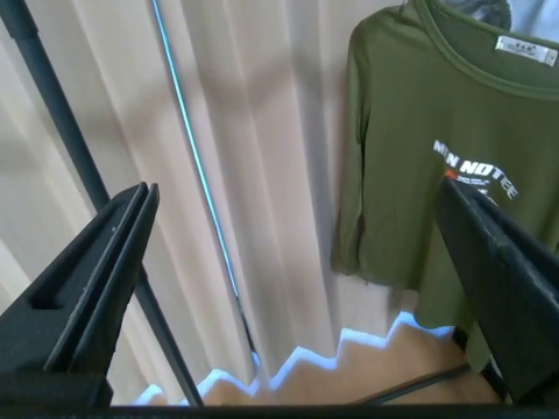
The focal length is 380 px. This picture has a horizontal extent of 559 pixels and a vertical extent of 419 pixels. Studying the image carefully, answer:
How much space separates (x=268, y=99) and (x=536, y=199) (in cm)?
37.0

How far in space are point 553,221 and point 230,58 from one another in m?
0.455

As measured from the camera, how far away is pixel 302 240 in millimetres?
743

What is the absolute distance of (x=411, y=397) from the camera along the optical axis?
3.427 feet

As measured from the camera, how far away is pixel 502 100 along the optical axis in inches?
15.49

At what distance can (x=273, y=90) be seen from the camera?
1.833ft

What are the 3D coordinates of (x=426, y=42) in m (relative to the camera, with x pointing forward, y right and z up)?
(0.408, 0.158, 0.180)

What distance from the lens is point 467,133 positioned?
430 mm

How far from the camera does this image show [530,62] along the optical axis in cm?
37.1

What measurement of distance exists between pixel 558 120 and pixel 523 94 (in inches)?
1.67

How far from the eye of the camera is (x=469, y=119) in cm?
42.1

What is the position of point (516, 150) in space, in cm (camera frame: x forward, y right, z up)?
(41.4, 25.7, 6.4)

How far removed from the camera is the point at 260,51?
527mm

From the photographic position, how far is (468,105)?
1.356 feet

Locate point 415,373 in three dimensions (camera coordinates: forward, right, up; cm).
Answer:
(108.9, 38.9, -47.1)

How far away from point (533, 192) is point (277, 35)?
37.4cm

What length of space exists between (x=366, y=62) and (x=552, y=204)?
264 mm

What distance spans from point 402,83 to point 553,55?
0.141m
